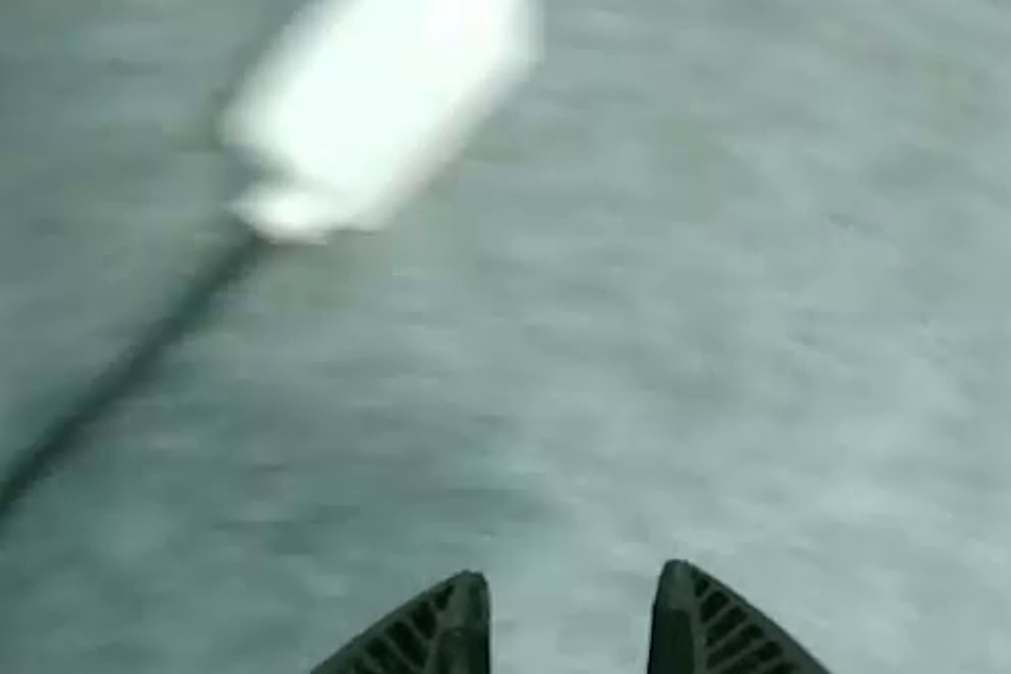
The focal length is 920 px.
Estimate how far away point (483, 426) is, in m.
0.167
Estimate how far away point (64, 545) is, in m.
0.160
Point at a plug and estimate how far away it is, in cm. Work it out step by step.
Location: (414, 42)
Edge pixels: (300, 15), (454, 151)
Span in the image = √((454 − 300)² + (151 − 15)²) = 205 px
Actual span ≈ 4.0 cm
Distance from the camera = focal length × actual span / span in the image = 920 × 4.0 / 205 = 18.0 cm
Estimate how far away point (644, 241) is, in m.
0.173
